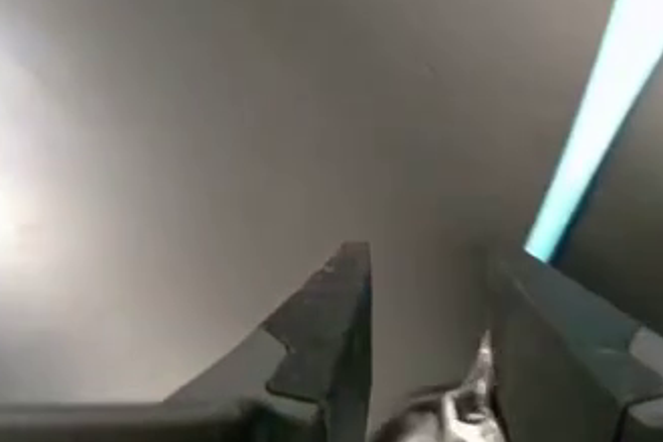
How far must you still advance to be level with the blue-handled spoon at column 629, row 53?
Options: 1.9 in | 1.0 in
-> 1.9 in
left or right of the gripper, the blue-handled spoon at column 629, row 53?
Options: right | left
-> right
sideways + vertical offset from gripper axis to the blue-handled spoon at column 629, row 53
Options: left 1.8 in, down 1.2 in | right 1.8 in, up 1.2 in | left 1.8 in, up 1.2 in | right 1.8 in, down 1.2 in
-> right 1.8 in, up 1.2 in
